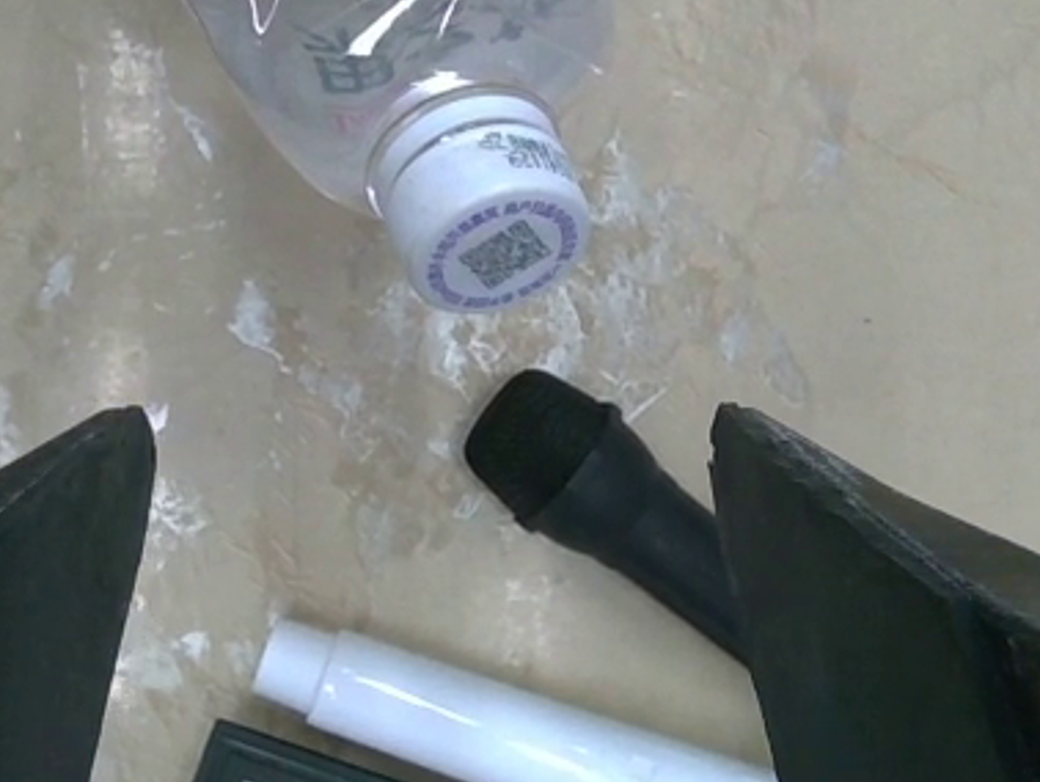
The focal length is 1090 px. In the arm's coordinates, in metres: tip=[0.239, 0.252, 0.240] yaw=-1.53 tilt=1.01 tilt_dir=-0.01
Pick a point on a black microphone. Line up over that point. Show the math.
Black microphone: at (598, 494)
Going straight down, the gripper lands at: (389, 443)
Error right in the image ≈ 0.063 m
Error up in the image ≈ -0.017 m
Image right, in the arm's axes = (cos(yaw), sin(yaw)) = (cos(-1.53), sin(-1.53)) = (0.041, -0.999)
Image up, in the arm's axes = (-sin(yaw), cos(yaw)) = (0.999, 0.041)
Move = error right × image right + error up × image up = 0.063 × (0.041, -0.999) + (-0.017) × (0.999, 0.041) = (-0.014, -0.064) m
New position = tip + move = (0.239, 0.252) + (-0.014, -0.064) = (0.225, 0.188) m
Distance to move = √((-0.014)² + (-0.064)²) = 0.066 m
Lined up before the move (within 0.02 m)? 0.066 ≥ 0.02, so no
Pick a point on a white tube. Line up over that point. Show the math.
White tube: at (529, 742)
Going straight down, the gripper lands at: (389, 443)
Error right in the image ≈ 0.044 m
Error up in the image ≈ -0.094 m
Image right, in the arm's axes = (cos(yaw), sin(yaw)) = (cos(-1.53), sin(-1.53)) = (0.041, -0.999)
Image up, in the arm's axes = (-sin(yaw), cos(yaw)) = (0.999, 0.041)
Move = error right × image right + error up × image up = 0.044 × (0.041, -0.999) + (-0.094) × (0.999, 0.041) = (-0.092, -0.048) m
New position = tip + move = (0.239, 0.252) + (-0.092, -0.048) = (0.147, 0.204) m
Distance to move = √((-0.092)² + (-0.048)²) = 0.104 m
Lined up before the move (within 0.02 m)? 0.104 ≥ 0.02, so no
